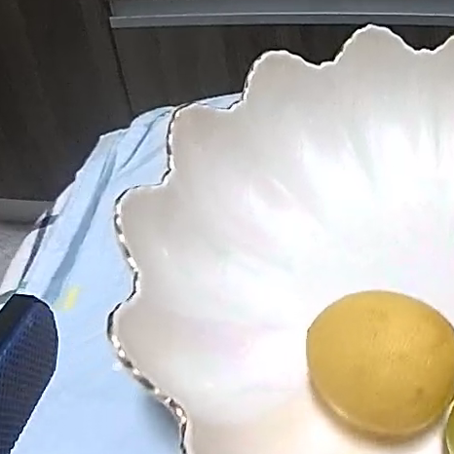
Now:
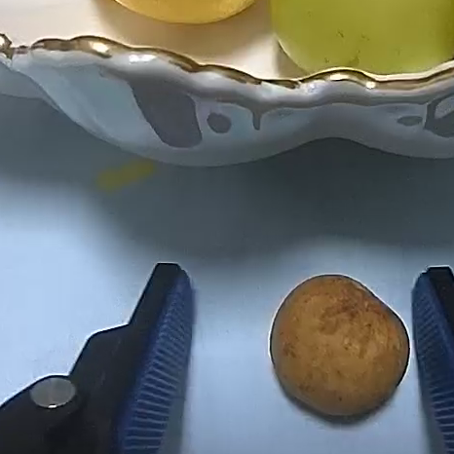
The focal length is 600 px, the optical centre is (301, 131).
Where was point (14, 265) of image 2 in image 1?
out of view
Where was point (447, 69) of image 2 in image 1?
out of view
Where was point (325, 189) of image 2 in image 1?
out of view
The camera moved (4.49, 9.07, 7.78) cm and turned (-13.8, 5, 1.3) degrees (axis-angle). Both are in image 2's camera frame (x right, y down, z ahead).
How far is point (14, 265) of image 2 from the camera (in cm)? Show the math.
In image 1: out of view, so can't triangulate
Depth by eye ≈ 12.5 cm
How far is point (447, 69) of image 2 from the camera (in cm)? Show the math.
In image 1: out of view, so can't triangulate
Depth by eye ≈ 7.9 cm
